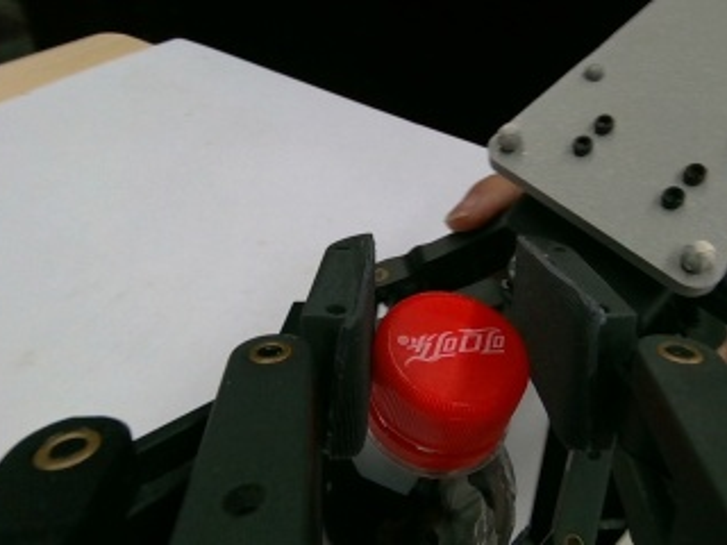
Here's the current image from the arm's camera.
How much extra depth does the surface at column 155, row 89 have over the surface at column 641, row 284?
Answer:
0.352 m
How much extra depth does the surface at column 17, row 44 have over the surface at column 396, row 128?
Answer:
1.275 m
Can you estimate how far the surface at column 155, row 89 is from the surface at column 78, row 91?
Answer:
0.063 m
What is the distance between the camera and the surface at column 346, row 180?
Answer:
0.434 m
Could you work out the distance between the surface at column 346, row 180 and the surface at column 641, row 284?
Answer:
0.324 m
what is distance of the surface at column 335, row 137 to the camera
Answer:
0.479 m
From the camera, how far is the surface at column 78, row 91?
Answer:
0.465 m
